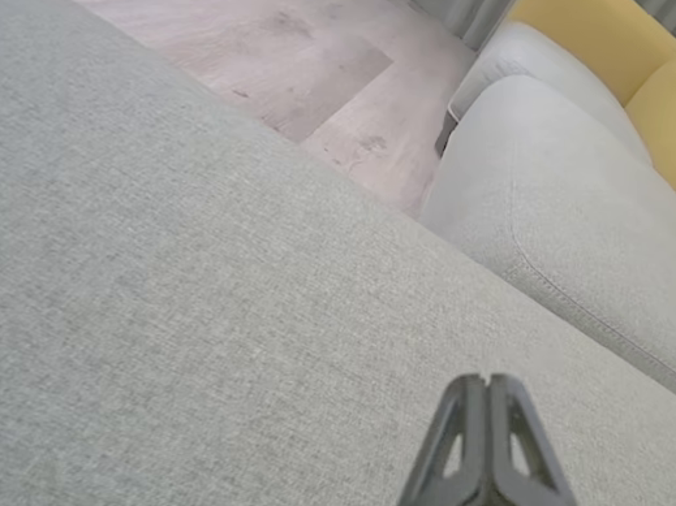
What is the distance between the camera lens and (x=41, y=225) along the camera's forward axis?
235 millimetres

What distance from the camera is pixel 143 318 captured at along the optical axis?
221 millimetres

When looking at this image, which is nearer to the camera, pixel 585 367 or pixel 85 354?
pixel 85 354

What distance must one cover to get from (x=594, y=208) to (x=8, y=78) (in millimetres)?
649

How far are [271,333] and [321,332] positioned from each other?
22 millimetres

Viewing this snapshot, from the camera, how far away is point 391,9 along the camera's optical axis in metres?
2.974

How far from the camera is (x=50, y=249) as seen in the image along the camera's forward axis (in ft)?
0.745

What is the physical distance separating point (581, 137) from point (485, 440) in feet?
3.710

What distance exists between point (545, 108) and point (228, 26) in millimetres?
815

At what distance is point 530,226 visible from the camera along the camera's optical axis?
2.158 ft

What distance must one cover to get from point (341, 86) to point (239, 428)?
1661 millimetres

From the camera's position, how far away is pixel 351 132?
1.565 m

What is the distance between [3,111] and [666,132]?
2075 millimetres

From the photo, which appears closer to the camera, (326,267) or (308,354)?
(308,354)

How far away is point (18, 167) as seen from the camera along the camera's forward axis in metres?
0.256

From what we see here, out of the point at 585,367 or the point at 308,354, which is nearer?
the point at 308,354

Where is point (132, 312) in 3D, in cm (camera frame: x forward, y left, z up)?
(22.0, 6.4, -2.0)

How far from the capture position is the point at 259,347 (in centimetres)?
23.4

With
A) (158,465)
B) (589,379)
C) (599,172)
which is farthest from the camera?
(599,172)

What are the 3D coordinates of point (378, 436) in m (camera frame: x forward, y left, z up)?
(0.224, -0.014, -0.065)

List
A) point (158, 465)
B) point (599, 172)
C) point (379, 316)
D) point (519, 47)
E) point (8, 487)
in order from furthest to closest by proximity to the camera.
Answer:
point (519, 47), point (599, 172), point (379, 316), point (158, 465), point (8, 487)

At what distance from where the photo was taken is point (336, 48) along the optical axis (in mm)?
2047

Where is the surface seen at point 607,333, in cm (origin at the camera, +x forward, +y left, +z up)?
(58.6, -26.1, -7.6)
